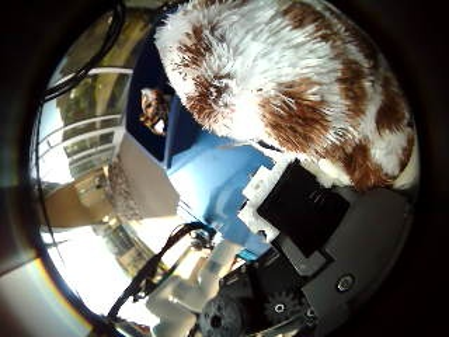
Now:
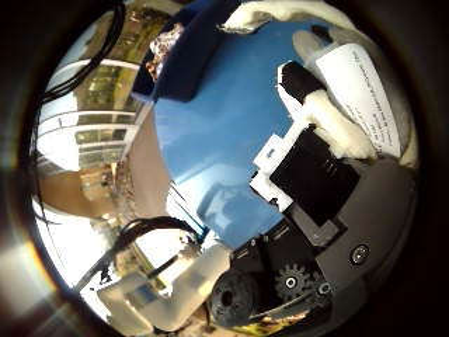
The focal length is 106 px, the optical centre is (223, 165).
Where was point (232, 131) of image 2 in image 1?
[231, 178]
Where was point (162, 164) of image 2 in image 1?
[156, 163]
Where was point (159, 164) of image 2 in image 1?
[153, 163]
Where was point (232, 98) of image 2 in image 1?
[230, 154]
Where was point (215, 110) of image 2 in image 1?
[216, 160]
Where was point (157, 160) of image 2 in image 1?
[151, 159]
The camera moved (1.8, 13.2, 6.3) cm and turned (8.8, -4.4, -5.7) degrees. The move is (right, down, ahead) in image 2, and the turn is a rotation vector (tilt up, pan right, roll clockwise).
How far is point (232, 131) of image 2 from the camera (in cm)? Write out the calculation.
In image 1: (231, 178)
Lens distortion: small
With the camera's turn undone = (231, 178) rotated by (-8.8, 4.4, 5.7) degrees = (237, 196)
Disparity in y = 196 - 131 = 65 px
Pixels from centre = 196 - 165 = 31 px
Depth = (focal length · move down - pixels from centre · move ahead) / disparity = (106 · 13.2 - 31 · 6.3) / 65 = (1399.2 - 195.3) / 65 = 1203.9 / 65 = 18.5 cm
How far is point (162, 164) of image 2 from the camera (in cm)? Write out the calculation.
In image 1: (156, 163)
Lens distortion: too large to triangulate
Estimated depth ≈ 166.2 cm
